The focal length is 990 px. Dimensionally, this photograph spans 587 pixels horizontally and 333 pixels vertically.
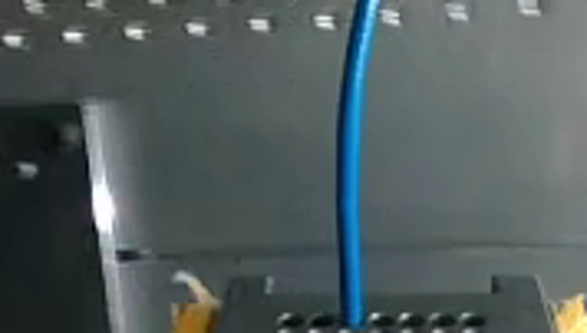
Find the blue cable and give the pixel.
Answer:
(357, 107)

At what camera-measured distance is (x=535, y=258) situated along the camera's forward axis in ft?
0.952

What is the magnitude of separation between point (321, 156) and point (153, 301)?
0.074 metres

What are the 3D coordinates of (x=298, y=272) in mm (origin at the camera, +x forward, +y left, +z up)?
(308, -2, -33)

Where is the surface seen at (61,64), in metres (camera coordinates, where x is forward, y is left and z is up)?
(0.316, 0.072, 0.032)

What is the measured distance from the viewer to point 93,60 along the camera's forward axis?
0.314 metres

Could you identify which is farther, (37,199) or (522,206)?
(37,199)

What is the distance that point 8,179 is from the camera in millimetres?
321

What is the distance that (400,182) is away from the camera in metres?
0.297

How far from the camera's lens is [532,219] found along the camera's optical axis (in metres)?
0.289

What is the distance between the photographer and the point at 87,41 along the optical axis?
0.313 m

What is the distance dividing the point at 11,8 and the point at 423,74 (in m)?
0.130

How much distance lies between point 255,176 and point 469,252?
7.0cm

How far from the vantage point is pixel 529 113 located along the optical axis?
0.285 metres

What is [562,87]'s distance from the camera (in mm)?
282

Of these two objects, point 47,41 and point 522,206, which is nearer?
point 522,206

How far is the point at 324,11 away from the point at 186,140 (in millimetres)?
59

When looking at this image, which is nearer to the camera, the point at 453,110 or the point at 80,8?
the point at 453,110
